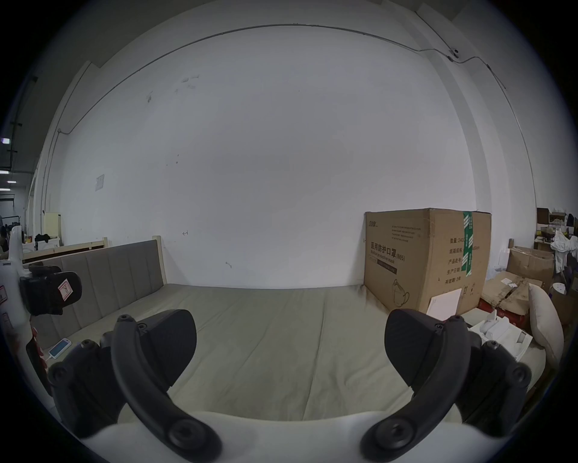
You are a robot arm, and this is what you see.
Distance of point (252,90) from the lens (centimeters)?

Its depth is about 101.4 cm.

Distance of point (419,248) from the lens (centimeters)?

Its depth is about 52.8 cm.

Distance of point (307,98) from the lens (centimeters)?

Its depth is about 101.4 cm.

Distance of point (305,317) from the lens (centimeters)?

Its depth is about 72.6 cm.

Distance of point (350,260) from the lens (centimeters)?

Its depth is about 109.4 cm.

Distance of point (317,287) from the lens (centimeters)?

Its depth is about 110.3 cm.

